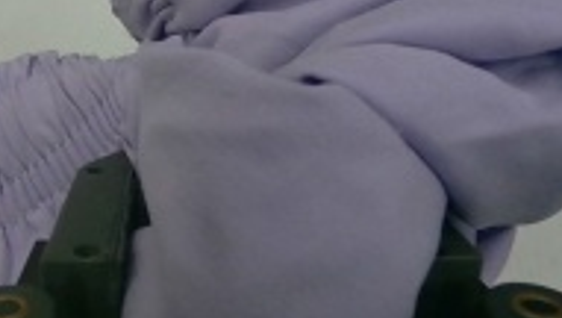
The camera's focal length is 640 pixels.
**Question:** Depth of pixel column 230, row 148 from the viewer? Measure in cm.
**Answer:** It's roughly 7.6 cm from the lens.

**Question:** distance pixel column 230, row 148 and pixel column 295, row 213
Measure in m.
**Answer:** Around 0.011 m, point to point.

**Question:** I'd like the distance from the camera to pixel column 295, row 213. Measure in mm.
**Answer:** Pixel column 295, row 213 sits about 73 mm away.

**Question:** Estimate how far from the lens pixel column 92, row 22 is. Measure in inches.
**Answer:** 7.7 in.

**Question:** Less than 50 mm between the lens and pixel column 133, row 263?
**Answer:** no

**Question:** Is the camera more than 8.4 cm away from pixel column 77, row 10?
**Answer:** yes

